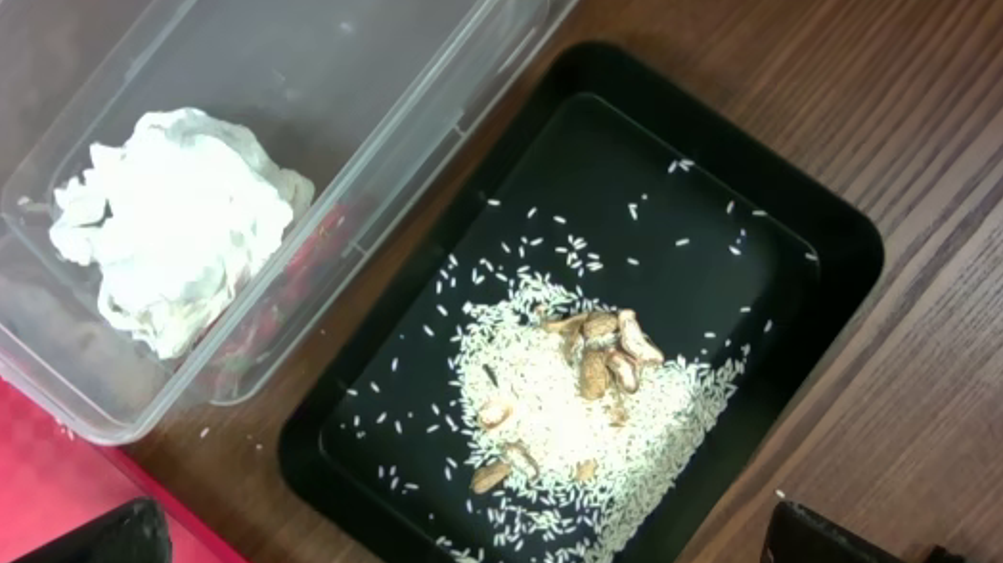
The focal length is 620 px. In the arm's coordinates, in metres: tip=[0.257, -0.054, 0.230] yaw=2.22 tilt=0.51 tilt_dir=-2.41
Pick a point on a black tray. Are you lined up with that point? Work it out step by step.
Black tray: pixel (609, 123)
Going straight down, the gripper lands at: (487, 404)
Offset right in the image ≈ 0.065 m
Offset up in the image ≈ 0.152 m
Image right, in the arm's axes = (cos(yaw), sin(yaw)) = (cos(2.22), sin(2.22)) = (-0.605, 0.797)
Image up, in the arm's axes = (-sin(yaw), cos(yaw)) = (-0.797, -0.605)
Move = offset right × image right + offset up × image up = 0.065 × (-0.605, 0.797) + 0.152 × (-0.797, -0.605) = (-0.160, -0.040) m
Goal = tip + move = (0.257, -0.054) + (-0.160, -0.040) = (0.097, -0.094) m
Length of the move = √((-0.160)² + (-0.040)²) = 0.165 m
Lined up (within 0.02 m)? 0.165 ≥ 0.02, so no
